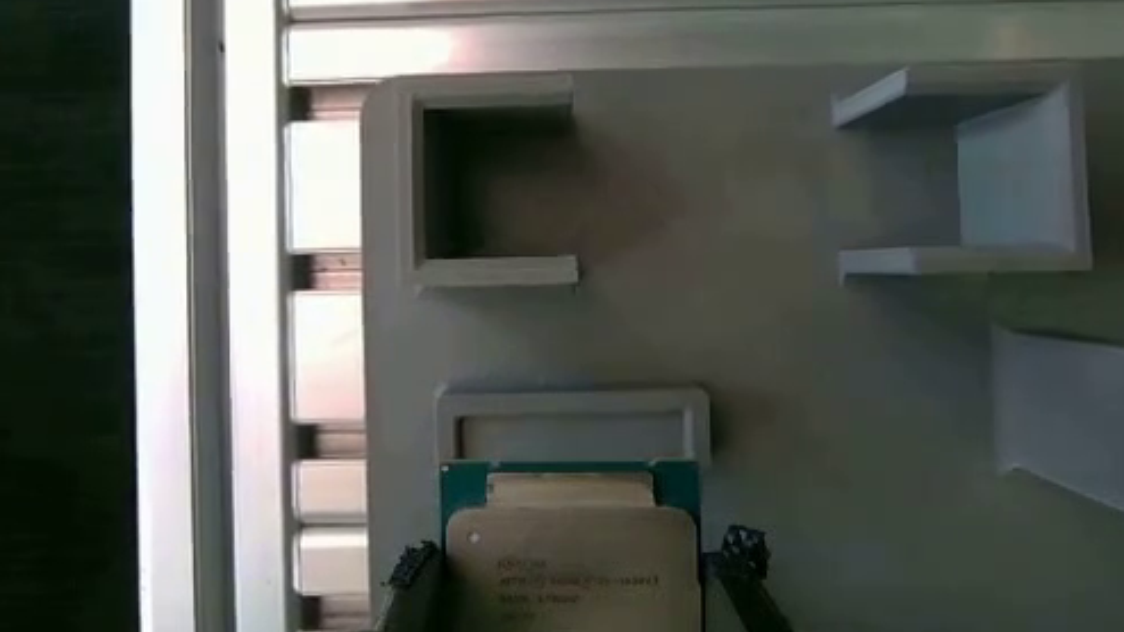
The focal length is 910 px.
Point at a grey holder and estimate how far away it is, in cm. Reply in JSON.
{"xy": [1004, 183], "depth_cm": 18.3}
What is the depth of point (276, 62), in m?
0.21
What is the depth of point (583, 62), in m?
0.21
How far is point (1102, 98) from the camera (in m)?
0.20
